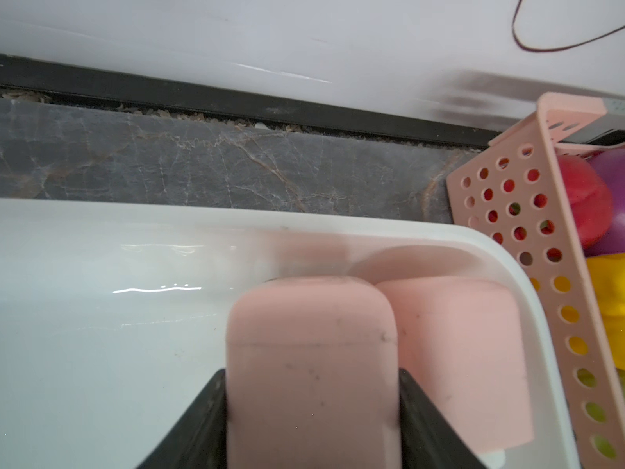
> how far away is the white box at (66, 325) from the camera in this shot
Reply in plain English.
Somewhere near 13.2 centimetres.
> What is the depth value of the spot at (524, 306)? Reply in plain English.
It's 13.3 centimetres away.
> Depth check: is the spot at (214, 147) in front of the pink sharpener at (309, 344) from the camera's point of view? (yes/no)
no
> please estimate depth for the spot at (579, 179)
Reply in plain English.
Roughly 16.9 centimetres.
